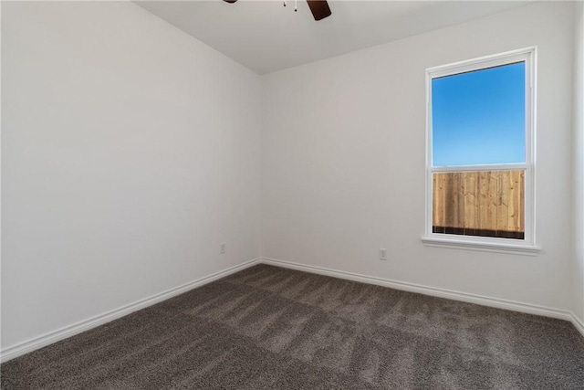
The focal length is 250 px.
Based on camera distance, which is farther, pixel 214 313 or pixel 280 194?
pixel 280 194

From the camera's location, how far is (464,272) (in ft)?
8.25

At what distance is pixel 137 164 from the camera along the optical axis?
7.60ft

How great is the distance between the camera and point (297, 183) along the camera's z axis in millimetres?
3494

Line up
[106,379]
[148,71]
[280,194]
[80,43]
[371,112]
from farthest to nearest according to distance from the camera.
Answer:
[280,194] > [371,112] > [148,71] > [80,43] > [106,379]

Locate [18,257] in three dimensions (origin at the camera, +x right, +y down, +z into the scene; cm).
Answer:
(-181, 41, 167)

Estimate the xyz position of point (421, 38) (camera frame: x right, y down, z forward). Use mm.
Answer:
(1362, -1646, 2666)

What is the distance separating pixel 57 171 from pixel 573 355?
3.80 metres

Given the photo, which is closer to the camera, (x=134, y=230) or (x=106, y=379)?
(x=106, y=379)

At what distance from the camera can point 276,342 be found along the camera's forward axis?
1.84 meters

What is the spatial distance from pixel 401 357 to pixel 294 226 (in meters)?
2.08

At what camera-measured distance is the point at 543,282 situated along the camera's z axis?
2215mm

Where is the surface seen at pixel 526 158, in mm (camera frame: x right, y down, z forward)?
(2148, -334, 2311)

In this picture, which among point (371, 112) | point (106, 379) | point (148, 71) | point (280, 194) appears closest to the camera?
point (106, 379)

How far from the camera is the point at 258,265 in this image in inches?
145

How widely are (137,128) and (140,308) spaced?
1.66 metres

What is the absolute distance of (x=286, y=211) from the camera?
360 centimetres

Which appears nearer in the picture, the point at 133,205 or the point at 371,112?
the point at 133,205

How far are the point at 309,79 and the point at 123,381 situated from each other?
344 centimetres

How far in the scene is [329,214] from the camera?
128 inches

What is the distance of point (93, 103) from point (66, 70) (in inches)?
10.1

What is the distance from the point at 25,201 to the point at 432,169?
136 inches

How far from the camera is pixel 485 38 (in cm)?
238
